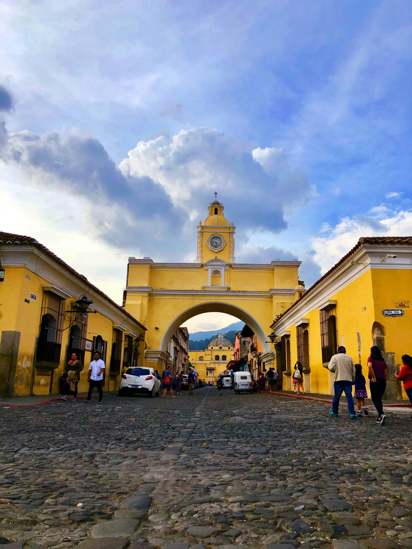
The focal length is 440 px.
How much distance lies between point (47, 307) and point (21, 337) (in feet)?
6.14

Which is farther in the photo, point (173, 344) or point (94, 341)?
point (173, 344)

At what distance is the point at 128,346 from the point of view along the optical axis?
2595cm

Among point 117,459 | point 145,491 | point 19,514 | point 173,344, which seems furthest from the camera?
point 173,344

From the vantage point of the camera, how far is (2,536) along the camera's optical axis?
2305 millimetres

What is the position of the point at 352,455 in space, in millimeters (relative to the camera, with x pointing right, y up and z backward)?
(1521, -1880, -4555)

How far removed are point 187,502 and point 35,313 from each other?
35.8 feet

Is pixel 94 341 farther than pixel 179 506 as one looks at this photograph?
Yes

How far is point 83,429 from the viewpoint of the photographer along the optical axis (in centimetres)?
645

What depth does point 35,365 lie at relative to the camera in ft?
41.1

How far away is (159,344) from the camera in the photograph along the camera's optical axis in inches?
1189

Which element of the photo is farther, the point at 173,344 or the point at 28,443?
the point at 173,344

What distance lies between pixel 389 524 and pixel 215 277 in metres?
28.9

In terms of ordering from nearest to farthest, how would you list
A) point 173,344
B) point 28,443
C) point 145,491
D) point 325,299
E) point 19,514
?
1. point 19,514
2. point 145,491
3. point 28,443
4. point 325,299
5. point 173,344

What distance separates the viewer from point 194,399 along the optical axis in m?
18.0

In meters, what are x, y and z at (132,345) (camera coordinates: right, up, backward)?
(-4.49, -4.35, -26.97)

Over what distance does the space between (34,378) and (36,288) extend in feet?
8.47

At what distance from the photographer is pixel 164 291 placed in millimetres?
30812

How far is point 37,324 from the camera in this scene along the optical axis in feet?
42.3

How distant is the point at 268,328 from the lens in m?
30.3

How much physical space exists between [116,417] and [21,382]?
469 centimetres

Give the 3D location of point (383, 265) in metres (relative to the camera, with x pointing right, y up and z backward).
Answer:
(5.05, 0.24, -12.51)

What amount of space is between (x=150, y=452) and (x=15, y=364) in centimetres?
795
